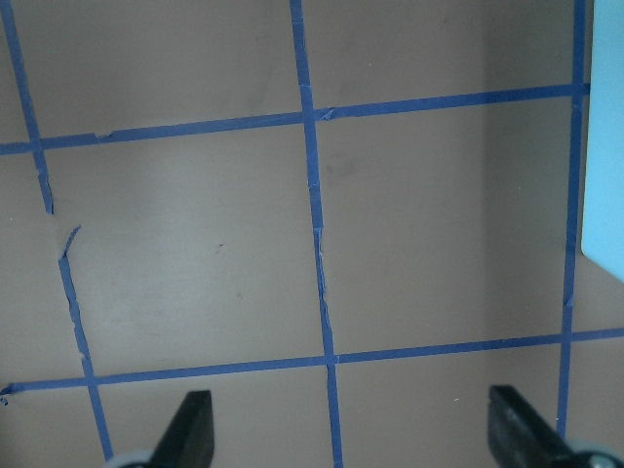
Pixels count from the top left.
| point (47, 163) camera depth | 41.2 cm |
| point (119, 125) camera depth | 40.4 cm |
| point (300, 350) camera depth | 46.2 cm |
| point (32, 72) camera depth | 39.2 cm |
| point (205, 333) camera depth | 45.6 cm |
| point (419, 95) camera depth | 40.0 cm |
